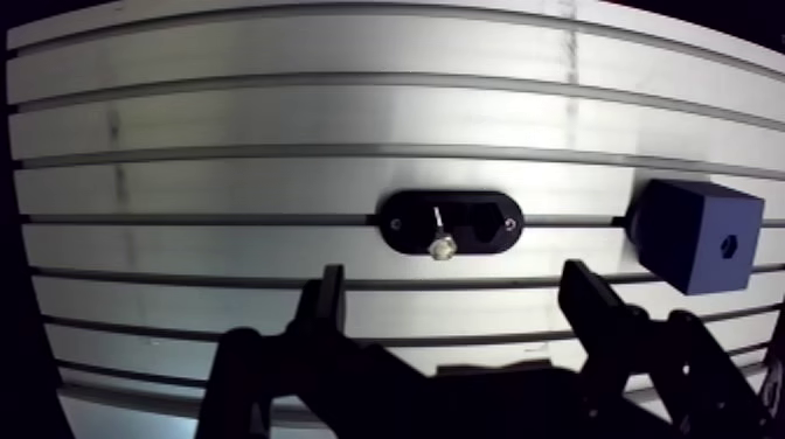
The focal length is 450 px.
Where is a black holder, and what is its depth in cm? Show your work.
Pixel: (485, 222)
Opposite edges: (375, 225), (523, 225)
Size in the image = 523 - 375 = 148 px
Actual size: about 10.7 cm
Depth = focal length * actual size / size in the image = 450 * 10.7 / 148 = 32.5 cm
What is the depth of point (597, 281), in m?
0.144
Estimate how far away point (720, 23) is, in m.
0.281
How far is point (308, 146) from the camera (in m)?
0.311
